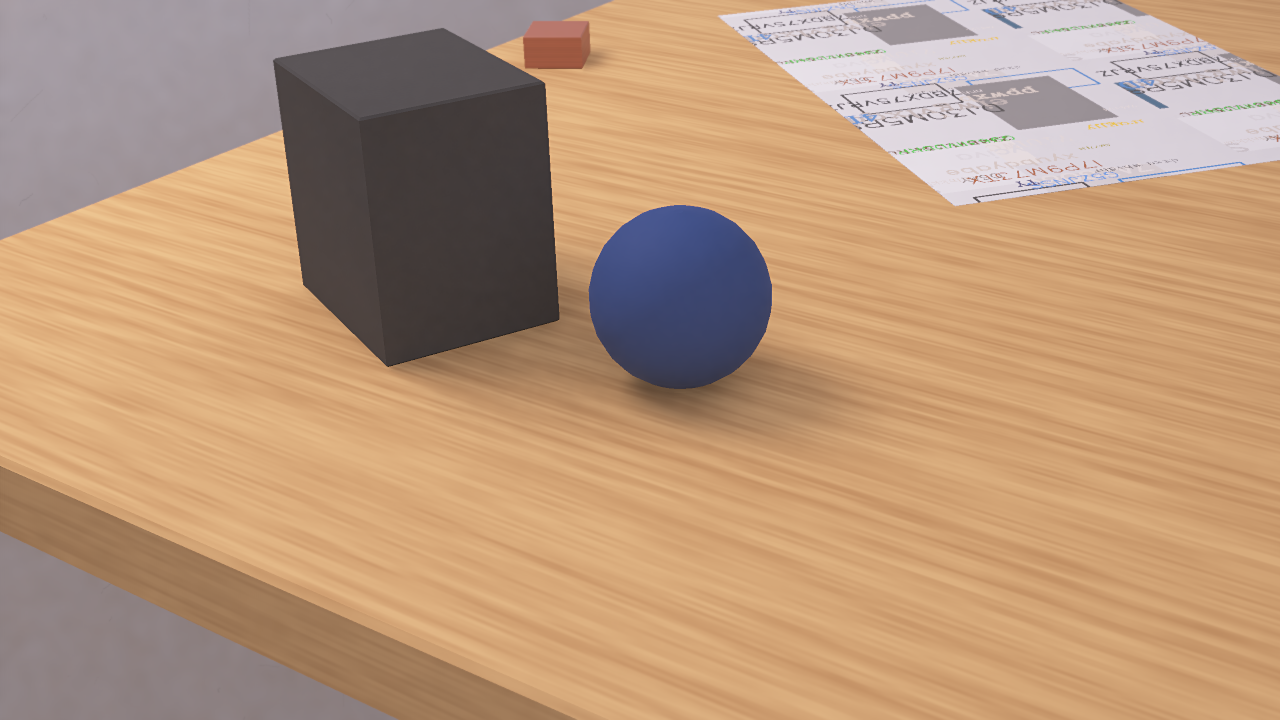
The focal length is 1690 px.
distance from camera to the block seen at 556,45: 83.4 centimeters
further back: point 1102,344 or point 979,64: Point 979,64
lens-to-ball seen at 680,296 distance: 49.6 centimeters
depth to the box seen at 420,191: 53.3 centimeters
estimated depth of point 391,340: 54.8 centimeters
